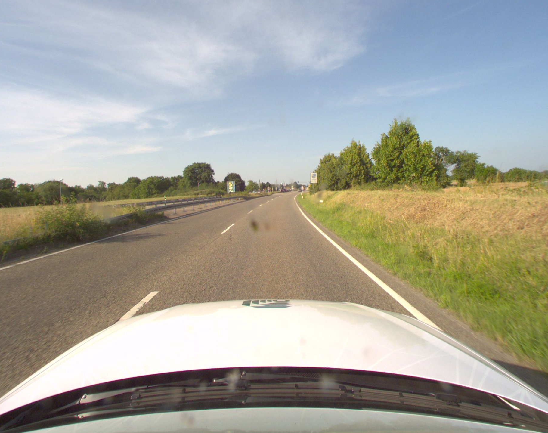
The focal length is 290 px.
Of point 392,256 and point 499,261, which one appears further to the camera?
point 392,256

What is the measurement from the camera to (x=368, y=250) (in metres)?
6.88

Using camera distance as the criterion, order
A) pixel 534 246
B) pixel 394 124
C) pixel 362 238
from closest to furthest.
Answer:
pixel 534 246 < pixel 362 238 < pixel 394 124

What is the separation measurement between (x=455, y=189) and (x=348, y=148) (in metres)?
23.5

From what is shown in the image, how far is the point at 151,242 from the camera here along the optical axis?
28.5 ft

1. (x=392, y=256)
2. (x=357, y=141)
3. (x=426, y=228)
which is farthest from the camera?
(x=357, y=141)

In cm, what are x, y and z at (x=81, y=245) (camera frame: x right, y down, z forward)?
(-553, 81, 824)

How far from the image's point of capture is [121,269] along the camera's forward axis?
18.9 feet

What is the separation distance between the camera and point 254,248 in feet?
25.6

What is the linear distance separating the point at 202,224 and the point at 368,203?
7.41m

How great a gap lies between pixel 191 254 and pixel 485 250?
580 centimetres

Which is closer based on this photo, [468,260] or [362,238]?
[468,260]

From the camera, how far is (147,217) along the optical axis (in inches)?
537

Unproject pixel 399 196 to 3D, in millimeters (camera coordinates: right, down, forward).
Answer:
(4673, -765, 11101)

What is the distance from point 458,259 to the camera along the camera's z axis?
5.30 metres

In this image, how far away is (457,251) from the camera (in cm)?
555

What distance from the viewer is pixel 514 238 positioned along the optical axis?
16.1ft

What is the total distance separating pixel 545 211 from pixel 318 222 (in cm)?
911

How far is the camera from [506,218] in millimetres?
5606

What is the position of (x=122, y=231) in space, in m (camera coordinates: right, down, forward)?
(-5.87, 0.54, 11.17)

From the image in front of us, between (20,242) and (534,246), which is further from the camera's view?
(20,242)

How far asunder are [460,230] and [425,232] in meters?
1.01

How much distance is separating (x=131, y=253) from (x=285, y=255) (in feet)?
12.4
